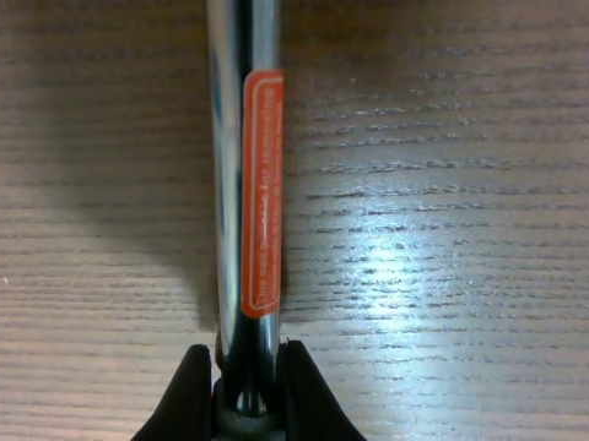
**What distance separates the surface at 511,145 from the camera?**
0.083 m

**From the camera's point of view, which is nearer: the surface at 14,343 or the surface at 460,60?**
the surface at 460,60

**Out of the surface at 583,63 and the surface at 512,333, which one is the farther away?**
the surface at 512,333

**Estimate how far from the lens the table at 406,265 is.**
0.097 m

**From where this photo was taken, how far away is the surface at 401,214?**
0.090 m

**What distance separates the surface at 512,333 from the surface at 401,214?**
0.050 m

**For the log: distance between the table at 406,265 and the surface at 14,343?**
0.114 m

